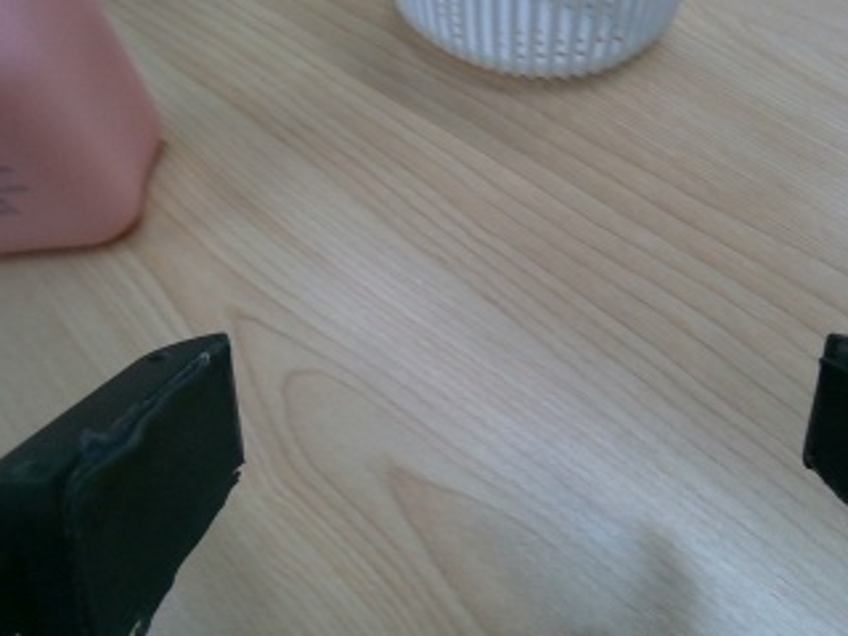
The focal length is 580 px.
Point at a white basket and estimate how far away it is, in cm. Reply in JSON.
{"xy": [539, 38], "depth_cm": 20.7}
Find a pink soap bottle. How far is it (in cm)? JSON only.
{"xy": [33, 112], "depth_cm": 15.1}
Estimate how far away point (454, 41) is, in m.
0.22
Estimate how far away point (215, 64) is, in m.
0.25
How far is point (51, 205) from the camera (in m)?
0.17
